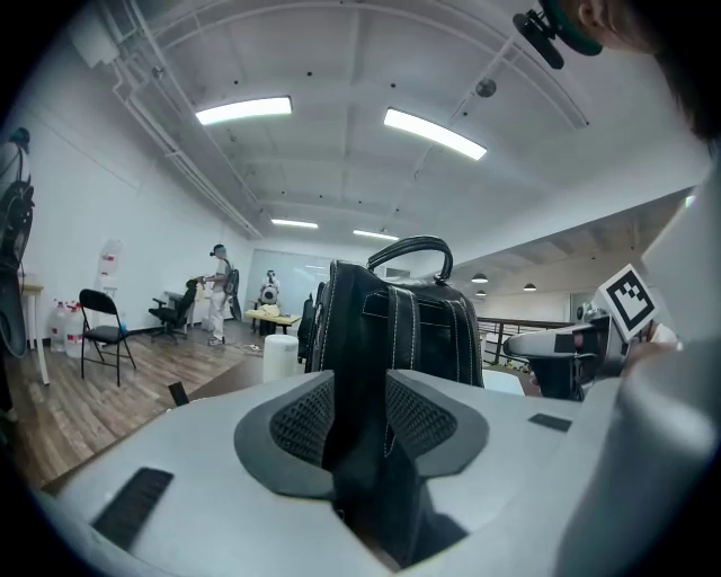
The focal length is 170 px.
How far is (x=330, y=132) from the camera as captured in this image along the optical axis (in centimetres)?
238.3

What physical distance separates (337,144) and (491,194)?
3.302m

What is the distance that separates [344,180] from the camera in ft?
12.319

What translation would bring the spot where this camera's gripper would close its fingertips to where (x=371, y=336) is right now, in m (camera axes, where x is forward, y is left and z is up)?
(0.059, -0.002, 0.003)

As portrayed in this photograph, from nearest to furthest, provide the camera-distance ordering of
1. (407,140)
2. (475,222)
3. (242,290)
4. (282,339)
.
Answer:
1. (282,339)
2. (407,140)
3. (475,222)
4. (242,290)

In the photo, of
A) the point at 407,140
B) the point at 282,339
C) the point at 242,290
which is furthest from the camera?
the point at 242,290

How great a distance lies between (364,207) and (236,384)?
5232 millimetres

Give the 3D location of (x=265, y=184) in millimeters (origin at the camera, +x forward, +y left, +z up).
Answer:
(3886, 2636, 2827)

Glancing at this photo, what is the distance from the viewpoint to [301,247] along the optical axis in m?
5.491

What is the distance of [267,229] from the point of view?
5.291 metres

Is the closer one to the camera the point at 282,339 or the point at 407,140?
the point at 282,339

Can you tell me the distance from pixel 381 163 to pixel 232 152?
3.318 m

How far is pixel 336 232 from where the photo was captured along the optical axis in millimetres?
5777

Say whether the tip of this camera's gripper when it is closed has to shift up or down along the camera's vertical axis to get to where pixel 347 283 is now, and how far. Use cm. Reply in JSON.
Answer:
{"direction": "up", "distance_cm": 5.7}

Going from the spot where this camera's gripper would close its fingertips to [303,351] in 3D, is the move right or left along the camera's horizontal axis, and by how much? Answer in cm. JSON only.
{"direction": "left", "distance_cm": 66.9}

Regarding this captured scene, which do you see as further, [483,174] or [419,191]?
[419,191]

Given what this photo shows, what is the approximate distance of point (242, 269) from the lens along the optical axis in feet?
15.623

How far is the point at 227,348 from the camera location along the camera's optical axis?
2433mm

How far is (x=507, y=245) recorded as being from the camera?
2621 mm

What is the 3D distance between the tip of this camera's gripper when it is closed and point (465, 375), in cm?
15.2

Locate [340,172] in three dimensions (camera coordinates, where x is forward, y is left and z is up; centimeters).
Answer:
(347.0, 47.6, 263.0)

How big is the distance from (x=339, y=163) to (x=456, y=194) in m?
2.865

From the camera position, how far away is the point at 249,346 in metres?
2.802

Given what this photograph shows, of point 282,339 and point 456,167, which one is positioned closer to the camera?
point 282,339

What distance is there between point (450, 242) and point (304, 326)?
4272mm

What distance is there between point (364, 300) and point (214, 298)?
3.563 meters

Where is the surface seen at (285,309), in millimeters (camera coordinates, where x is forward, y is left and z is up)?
(5037, 2374, -696)
